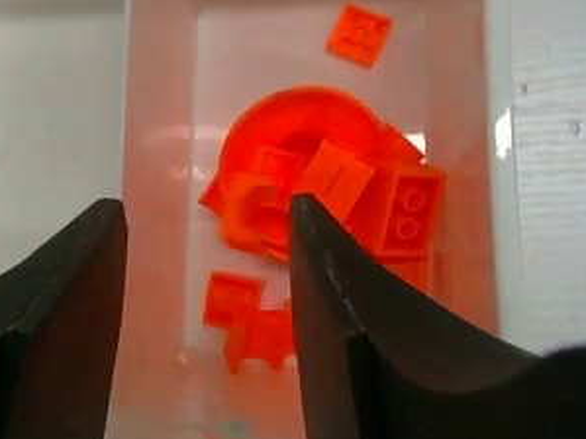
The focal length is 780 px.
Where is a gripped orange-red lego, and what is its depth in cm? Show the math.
Pixel: (361, 30)
Edge pixels: (349, 60), (368, 11)
Size in the image = sqrt((368 - 349)^2 + (60 - 11)^2) = 53 px
Actual size: about 1.7 cm
Depth = focal length * actual size / size in the image = 780 * 1.7 / 53 = 25.0 cm
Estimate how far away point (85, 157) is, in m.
0.264
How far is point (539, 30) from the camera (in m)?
0.242
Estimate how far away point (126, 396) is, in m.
0.186
